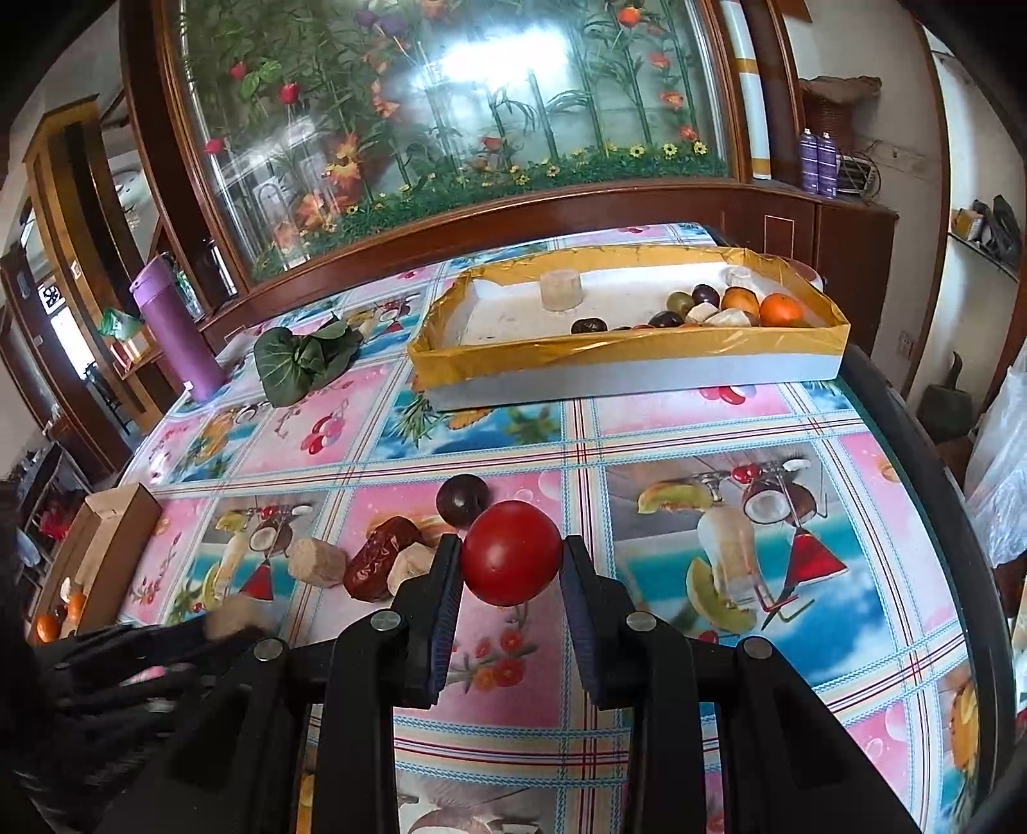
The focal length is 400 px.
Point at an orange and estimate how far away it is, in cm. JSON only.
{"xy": [778, 311], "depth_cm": 23.2}
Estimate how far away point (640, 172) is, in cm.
95.8
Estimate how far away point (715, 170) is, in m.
0.901
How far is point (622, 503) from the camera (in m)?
0.182
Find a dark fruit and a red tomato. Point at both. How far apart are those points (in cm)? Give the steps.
Dark fruit: pixel (461, 499), depth ≈ 18.3 cm
Red tomato: pixel (511, 554), depth ≈ 10.7 cm
Difference in the image plane ≈ 2.3 cm
Depth difference = 18.3 - 10.7 = 7.6 cm
Straight-line distance = sqrt(difference in the image plane^2 + depth difference^2) = sqrt(2.3^2 + 7.6^2) = 7.9 cm
